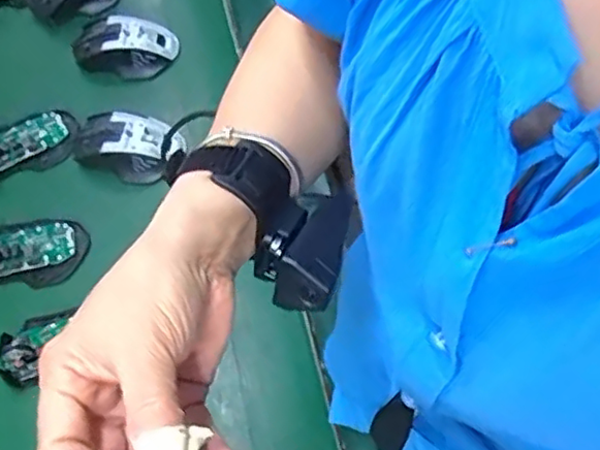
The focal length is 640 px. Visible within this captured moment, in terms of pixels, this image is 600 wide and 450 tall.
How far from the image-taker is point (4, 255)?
2.052ft

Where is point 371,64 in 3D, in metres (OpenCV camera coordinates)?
(0.026, -0.058, 0.246)

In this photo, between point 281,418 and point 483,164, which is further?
point 281,418

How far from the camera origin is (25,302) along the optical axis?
2.051ft

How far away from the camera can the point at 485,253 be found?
218mm

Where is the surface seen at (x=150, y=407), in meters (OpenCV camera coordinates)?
(-0.058, 0.071, 0.240)

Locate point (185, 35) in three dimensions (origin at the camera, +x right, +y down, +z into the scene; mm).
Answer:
(-154, -249, 893)

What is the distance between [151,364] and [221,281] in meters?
0.064

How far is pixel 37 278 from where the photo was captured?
0.622 m

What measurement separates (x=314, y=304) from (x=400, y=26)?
0.490ft

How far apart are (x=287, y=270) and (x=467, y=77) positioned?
0.480ft

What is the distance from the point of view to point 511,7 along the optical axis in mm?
198

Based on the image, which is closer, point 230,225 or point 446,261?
point 446,261

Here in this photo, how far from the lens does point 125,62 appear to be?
28.71 inches

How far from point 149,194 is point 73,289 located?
12.4cm

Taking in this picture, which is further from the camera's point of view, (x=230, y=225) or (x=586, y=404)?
(x=230, y=225)

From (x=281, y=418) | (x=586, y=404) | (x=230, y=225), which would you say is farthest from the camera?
(x=281, y=418)

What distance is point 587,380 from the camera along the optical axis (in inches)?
8.08

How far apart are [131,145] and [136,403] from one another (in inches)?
17.95

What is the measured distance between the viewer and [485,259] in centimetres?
21.8

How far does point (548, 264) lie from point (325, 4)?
161 mm

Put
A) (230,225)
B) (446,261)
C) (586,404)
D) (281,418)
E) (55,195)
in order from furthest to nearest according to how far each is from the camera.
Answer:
(55,195) → (281,418) → (230,225) → (446,261) → (586,404)

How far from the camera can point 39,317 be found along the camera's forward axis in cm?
60.2
